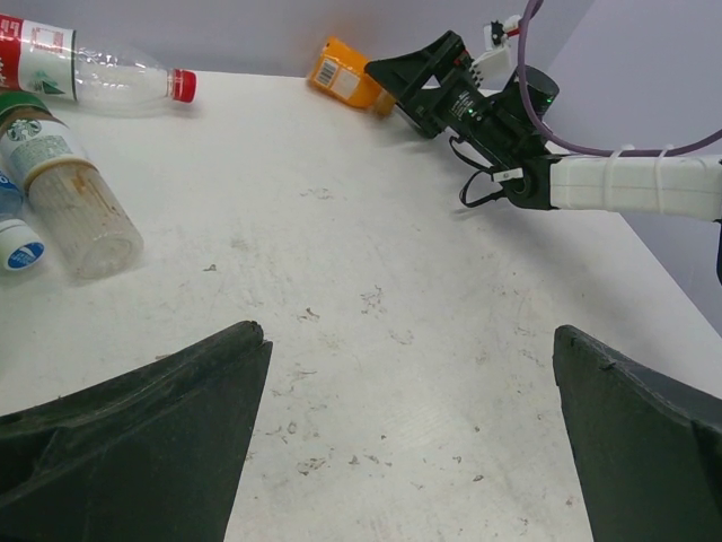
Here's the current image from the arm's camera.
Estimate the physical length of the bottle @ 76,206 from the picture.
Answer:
about 17.2 cm
